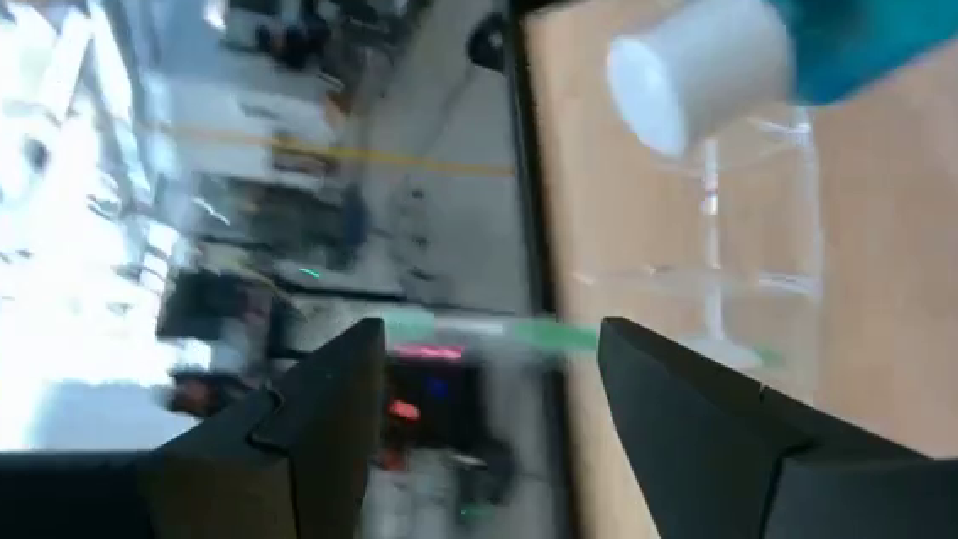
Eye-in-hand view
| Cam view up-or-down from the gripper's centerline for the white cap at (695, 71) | Up. |
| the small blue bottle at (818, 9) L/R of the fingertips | Right. |
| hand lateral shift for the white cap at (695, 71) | Right by 3.1 centimeters. |
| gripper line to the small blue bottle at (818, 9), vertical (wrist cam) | Up by 6.1 centimeters. |
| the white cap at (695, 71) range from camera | 8.8 centimeters. |
